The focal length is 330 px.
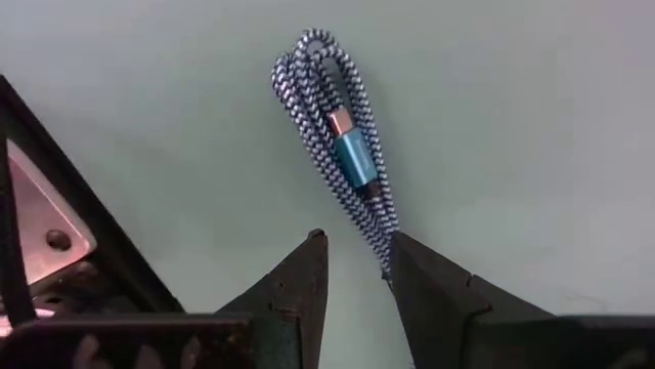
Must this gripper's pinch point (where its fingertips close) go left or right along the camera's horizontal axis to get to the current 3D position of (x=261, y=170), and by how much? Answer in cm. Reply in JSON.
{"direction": "left", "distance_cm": 3.5}

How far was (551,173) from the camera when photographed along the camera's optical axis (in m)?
0.11

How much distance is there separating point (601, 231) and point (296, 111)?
0.12 m

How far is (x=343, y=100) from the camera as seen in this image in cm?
10.0

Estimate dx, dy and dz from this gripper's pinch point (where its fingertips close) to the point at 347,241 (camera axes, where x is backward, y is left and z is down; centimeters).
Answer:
(-1.7, 0.4, 0.1)

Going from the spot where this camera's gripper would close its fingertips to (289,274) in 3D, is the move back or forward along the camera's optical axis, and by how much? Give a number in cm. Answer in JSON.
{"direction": "back", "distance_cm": 3.6}

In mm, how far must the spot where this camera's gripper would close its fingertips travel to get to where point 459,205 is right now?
40

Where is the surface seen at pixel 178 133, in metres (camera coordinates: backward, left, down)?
(-0.116, 0.054, -0.019)

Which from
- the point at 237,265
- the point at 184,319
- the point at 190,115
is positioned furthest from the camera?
the point at 237,265

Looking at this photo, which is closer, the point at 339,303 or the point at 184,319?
the point at 184,319

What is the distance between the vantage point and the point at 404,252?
0.09 metres

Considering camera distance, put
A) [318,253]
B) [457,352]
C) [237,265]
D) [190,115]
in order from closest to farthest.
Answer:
[457,352], [318,253], [190,115], [237,265]

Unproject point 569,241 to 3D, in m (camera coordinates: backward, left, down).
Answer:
(-0.122, -0.089, 0.020)

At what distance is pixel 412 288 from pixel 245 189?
0.07 m

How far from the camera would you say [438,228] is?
123 mm

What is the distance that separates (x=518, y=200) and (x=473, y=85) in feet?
0.15

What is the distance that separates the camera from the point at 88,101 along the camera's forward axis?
114 millimetres

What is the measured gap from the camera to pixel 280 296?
0.208 ft

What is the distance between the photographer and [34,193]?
4.52 inches

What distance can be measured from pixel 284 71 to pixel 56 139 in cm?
9.3

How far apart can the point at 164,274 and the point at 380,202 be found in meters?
0.10

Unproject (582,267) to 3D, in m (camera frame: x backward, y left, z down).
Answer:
(-0.125, -0.096, 0.030)

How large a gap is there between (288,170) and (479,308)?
0.08 m

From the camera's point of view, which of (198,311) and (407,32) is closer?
(407,32)

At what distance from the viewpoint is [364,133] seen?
102 mm

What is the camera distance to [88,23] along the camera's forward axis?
0.345 ft
